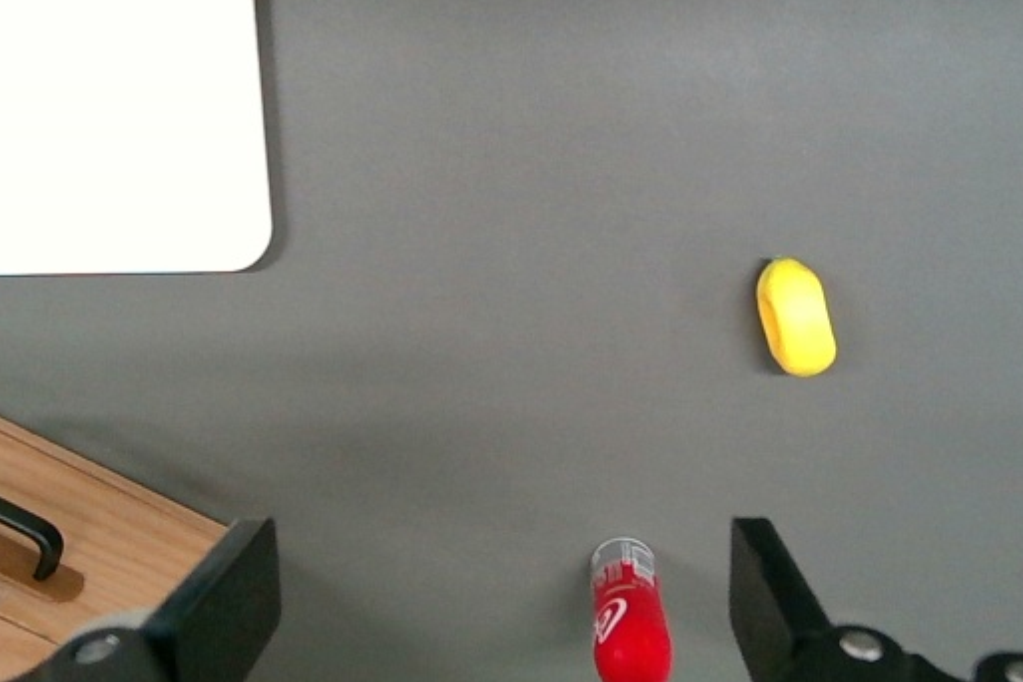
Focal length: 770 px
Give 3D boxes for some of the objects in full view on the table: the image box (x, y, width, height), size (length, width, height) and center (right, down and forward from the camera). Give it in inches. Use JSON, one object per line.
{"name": "yellow computer mouse", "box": [756, 257, 80, 120], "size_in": [3.1, 1.7, 2.0], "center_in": [7.9, -0.7, 21.7]}

